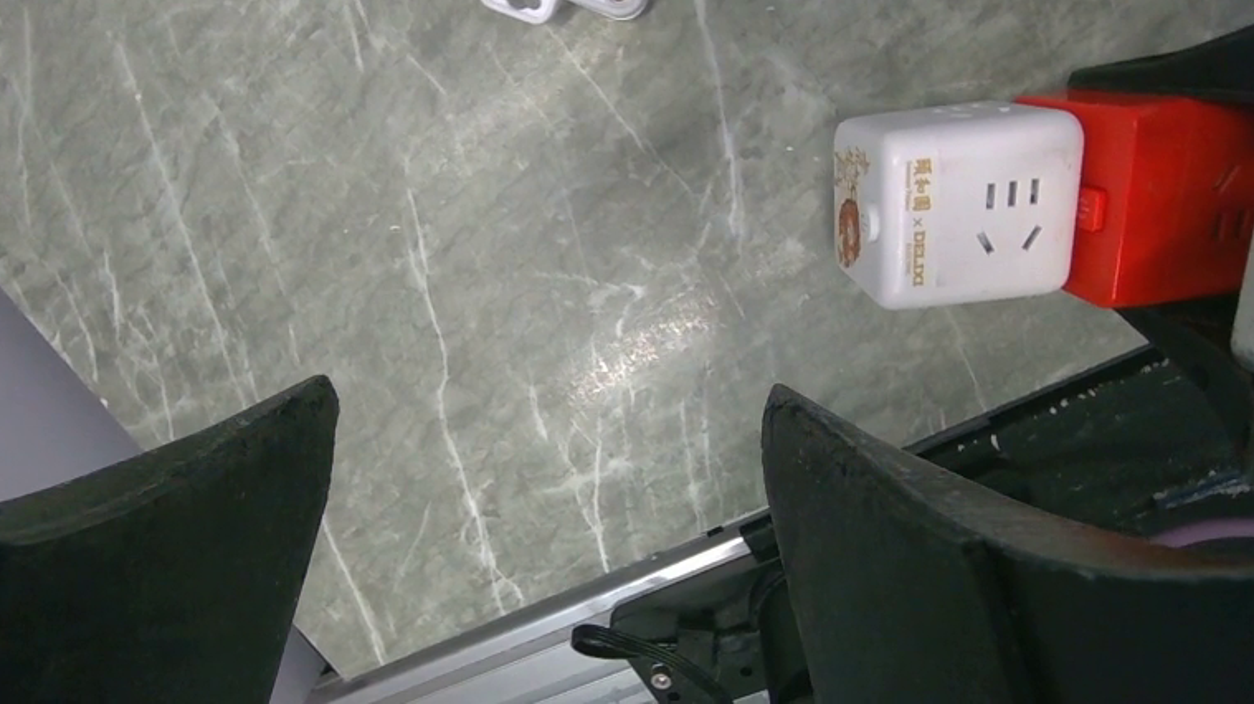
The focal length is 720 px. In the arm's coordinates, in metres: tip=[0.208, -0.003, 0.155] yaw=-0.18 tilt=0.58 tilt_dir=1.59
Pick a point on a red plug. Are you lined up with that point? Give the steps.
Red plug: at (1180, 151)
Where the gripper would land: (611, 241)
Gap right in the image ≈ 0.161 m
Gap up in the image ≈ 0.047 m
Image right, in the arm's axes = (cos(yaw), sin(yaw)) = (cos(-0.18), sin(-0.18)) = (0.984, -0.179)
Image up, in the arm's axes = (-sin(yaw), cos(yaw)) = (0.179, 0.984)
Move = gap right × image right + gap up × image up = 0.161 × (0.984, -0.179) + 0.047 × (0.179, 0.984) = (0.167, 0.017) m
Target = tip + move = (0.208, -0.003) + (0.167, 0.017) = (0.375, 0.014) m
Length of the move = √(0.167² + 0.017²) = 0.168 m
Lined up (within 0.02 m)? 0.168 ≥ 0.02, so no
